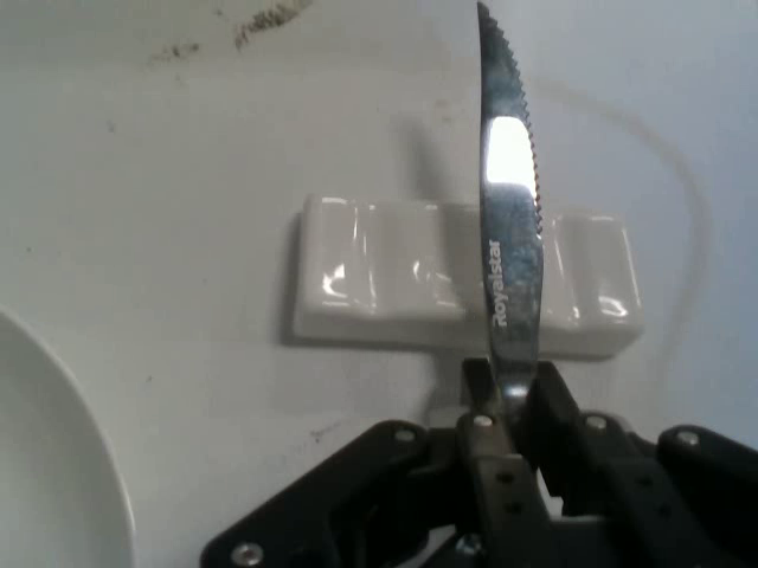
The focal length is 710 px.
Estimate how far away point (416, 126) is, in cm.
24.7
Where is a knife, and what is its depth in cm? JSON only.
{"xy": [509, 198], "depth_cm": 17.9}
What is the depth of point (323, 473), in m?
0.123
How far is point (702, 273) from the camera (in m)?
0.242
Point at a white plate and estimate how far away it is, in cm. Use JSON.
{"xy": [64, 509], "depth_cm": 17.5}
